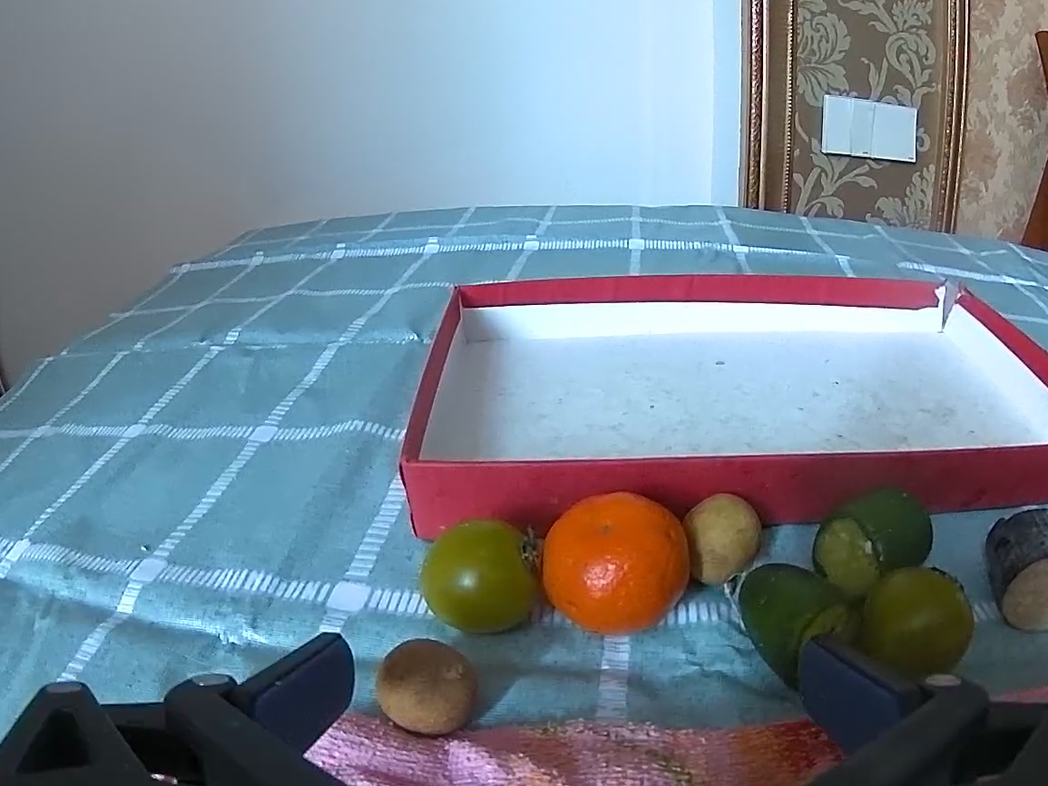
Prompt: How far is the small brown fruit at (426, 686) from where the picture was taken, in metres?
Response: 0.159

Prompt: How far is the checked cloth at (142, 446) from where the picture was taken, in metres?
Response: 0.302

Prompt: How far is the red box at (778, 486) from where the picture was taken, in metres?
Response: 0.225

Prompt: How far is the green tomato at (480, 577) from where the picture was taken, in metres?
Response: 0.188

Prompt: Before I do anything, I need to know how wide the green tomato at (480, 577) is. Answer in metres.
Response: 0.034

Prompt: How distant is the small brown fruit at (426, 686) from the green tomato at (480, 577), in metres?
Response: 0.038

